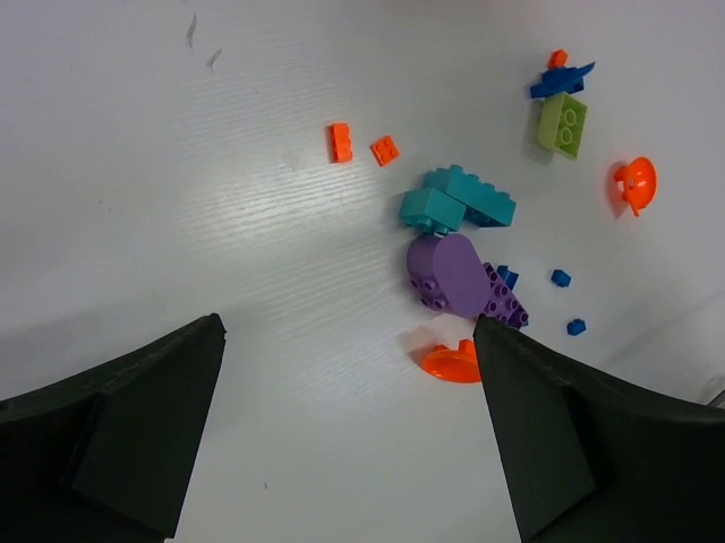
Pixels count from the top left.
[request] Is the lime green lego at a distance of less than 10 centimetres from the tips of the gripper fingers? True or false?
[reply] false
[request] Looking at the gripper, is the purple brick @ <449, 277> off to its left or its right?
[reply] right
